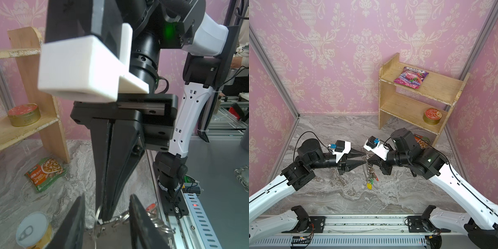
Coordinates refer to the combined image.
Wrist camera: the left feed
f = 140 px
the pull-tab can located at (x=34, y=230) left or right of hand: left
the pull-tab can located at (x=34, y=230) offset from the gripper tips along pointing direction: 14cm
